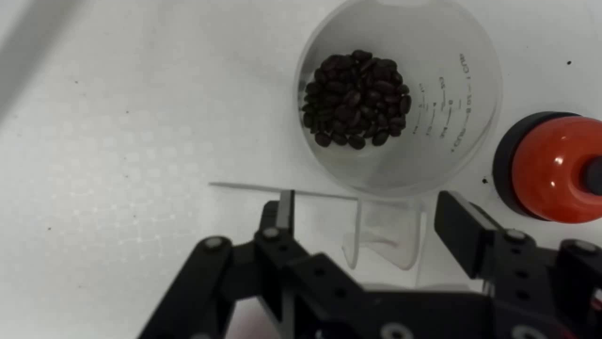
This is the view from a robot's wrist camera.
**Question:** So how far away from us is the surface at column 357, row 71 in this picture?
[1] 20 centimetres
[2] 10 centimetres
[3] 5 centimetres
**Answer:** [1]

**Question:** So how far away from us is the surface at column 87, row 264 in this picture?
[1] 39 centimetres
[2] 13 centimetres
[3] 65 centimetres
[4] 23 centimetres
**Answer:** [4]

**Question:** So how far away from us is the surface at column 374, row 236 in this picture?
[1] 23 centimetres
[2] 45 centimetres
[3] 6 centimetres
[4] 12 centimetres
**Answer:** [1]

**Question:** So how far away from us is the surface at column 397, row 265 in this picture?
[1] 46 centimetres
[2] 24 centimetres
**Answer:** [2]

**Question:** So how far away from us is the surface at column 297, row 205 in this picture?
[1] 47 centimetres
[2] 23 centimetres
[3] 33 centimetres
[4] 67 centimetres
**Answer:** [2]

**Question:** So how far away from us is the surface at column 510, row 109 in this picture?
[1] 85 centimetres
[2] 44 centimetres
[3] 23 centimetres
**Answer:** [3]

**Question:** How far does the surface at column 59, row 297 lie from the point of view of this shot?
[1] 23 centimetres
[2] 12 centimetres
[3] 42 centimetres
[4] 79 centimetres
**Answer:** [1]

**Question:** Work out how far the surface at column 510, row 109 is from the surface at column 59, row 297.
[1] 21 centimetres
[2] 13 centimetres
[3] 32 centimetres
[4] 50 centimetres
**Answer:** [3]

